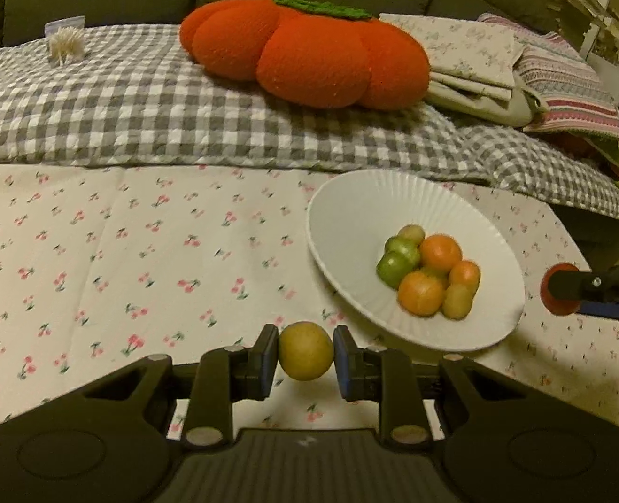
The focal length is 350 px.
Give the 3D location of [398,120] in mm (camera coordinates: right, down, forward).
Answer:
(123, -181, 449)

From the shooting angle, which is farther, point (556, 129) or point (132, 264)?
point (556, 129)

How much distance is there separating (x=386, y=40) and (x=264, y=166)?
9.04 inches

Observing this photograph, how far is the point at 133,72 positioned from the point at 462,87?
543 mm

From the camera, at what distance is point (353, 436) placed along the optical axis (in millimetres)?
61

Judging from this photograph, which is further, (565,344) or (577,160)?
(577,160)

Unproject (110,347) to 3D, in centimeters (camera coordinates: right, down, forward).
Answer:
(-13.9, 6.7, 21.0)

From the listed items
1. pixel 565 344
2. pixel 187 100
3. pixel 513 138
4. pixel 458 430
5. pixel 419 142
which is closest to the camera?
pixel 458 430

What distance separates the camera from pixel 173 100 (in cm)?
35.2

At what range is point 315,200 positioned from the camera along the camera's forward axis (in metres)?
0.302

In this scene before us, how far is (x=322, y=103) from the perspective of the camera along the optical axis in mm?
374

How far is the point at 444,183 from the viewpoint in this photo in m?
0.422

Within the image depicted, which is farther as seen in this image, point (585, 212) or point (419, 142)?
point (585, 212)

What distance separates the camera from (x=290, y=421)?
204mm

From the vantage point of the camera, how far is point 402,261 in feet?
0.928

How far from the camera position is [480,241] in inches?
13.09

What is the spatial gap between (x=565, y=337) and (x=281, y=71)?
0.424 m

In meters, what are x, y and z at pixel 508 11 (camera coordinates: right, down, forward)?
(0.614, -0.736, 0.755)

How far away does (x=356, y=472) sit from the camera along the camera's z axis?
2.00 inches

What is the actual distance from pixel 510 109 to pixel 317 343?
0.630m

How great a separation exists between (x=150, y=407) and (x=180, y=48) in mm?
607

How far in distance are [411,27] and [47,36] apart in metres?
0.701

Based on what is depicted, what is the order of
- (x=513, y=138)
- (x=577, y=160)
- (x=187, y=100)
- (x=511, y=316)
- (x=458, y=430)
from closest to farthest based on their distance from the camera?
(x=458, y=430)
(x=511, y=316)
(x=187, y=100)
(x=513, y=138)
(x=577, y=160)
